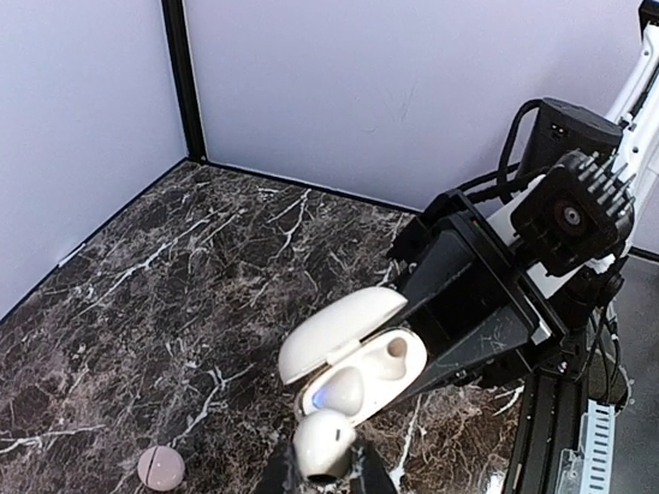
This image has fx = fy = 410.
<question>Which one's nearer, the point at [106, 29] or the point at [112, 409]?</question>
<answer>the point at [112, 409]</answer>
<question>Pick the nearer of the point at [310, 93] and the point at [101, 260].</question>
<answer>the point at [101, 260]</answer>
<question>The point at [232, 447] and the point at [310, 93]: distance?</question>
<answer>approximately 0.585 metres</answer>
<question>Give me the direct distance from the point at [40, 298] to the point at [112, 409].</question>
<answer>approximately 0.258 metres</answer>
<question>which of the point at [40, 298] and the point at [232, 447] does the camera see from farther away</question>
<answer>the point at [40, 298]</answer>
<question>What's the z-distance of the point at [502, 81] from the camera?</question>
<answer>approximately 0.550 metres</answer>
